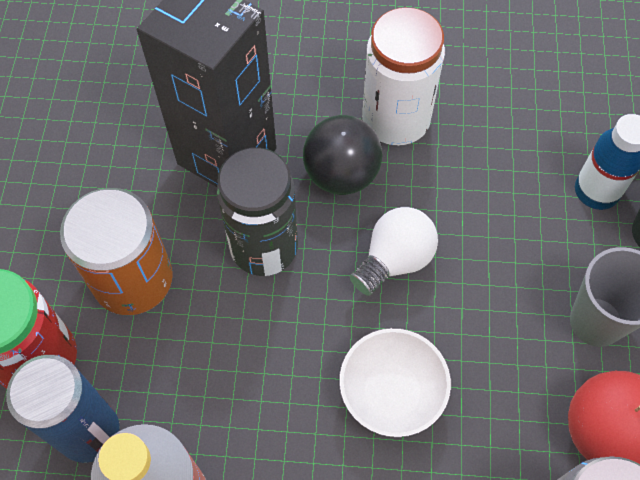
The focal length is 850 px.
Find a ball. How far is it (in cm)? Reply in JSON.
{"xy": [342, 154], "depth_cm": 75.7}
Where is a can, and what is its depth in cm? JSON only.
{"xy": [117, 250], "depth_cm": 67.2}
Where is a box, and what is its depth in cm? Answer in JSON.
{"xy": [210, 79], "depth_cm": 64.7}
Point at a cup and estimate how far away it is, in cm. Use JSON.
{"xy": [612, 295], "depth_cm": 75.5}
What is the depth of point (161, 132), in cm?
84.9
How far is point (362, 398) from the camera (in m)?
0.726
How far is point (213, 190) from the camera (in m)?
0.820
